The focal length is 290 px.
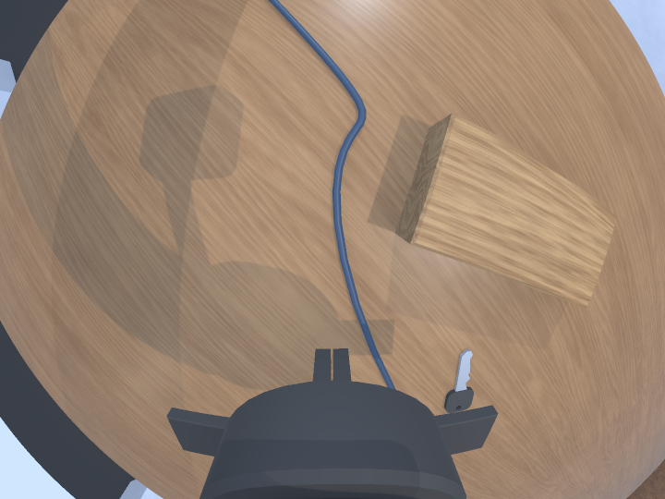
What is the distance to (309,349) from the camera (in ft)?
0.501

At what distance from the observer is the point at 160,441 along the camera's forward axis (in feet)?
0.582

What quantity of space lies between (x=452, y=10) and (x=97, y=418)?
17.01 inches

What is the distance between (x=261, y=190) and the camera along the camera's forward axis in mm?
136

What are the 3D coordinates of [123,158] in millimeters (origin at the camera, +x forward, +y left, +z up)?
(132, 125, 54)

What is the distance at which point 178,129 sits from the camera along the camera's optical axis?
0.425 feet

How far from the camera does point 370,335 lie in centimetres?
14.7

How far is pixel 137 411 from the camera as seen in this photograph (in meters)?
0.171

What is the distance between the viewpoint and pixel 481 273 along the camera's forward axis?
142mm

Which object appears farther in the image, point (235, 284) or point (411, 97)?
point (235, 284)

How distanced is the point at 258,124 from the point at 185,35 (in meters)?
0.080

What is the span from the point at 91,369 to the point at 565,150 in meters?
0.383

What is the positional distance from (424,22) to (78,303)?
0.295m

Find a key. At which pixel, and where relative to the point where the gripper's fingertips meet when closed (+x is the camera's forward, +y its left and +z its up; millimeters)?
(461, 390), offset (23, -83, -33)

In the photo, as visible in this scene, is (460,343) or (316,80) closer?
(316,80)

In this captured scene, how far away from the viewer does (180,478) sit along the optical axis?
7.45 inches

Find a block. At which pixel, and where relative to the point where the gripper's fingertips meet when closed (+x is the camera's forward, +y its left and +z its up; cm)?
(504, 212), offset (-2.9, -7.2, 7.2)

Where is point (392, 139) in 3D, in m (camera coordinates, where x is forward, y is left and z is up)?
(0.130, -0.029, 0.053)

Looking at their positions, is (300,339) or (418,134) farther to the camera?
(300,339)
